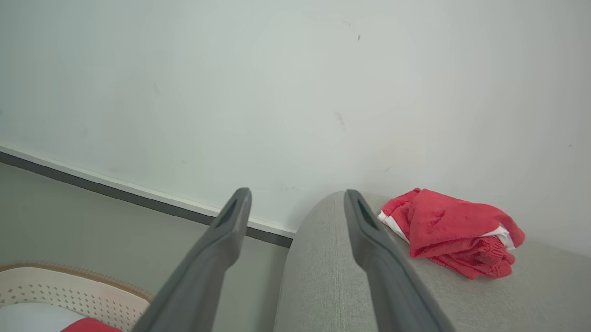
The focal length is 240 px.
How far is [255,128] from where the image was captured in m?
0.58

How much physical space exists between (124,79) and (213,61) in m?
0.23

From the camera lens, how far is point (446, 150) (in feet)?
1.83

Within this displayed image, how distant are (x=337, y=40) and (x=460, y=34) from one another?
238 mm

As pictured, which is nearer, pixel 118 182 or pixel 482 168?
pixel 482 168

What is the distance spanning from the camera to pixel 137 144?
0.64 metres

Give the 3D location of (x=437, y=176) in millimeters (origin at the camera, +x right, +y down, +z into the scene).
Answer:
(360, 27, 589)

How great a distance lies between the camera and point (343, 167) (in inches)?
23.87

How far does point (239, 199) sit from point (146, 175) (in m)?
0.71

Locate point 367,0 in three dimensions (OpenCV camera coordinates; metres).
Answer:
(0.135, -0.311, 0.451)

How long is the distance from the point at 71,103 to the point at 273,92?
53.0 cm

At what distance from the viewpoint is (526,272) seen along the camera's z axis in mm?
319

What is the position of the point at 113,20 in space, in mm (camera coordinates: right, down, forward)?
(-390, -311, 508)

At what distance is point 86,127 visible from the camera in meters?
0.63

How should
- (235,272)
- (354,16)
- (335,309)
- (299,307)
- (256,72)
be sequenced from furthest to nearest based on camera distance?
1. (235,272)
2. (256,72)
3. (354,16)
4. (299,307)
5. (335,309)

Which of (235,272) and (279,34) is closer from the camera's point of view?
(279,34)

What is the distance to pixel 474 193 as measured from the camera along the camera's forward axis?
0.60m

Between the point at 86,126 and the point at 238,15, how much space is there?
50.8 cm

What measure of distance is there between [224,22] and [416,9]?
1.227ft

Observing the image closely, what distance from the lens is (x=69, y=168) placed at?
2.245 ft

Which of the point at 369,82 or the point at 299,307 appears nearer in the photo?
the point at 299,307

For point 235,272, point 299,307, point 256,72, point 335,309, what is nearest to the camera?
point 335,309

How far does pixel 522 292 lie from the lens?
28.0cm
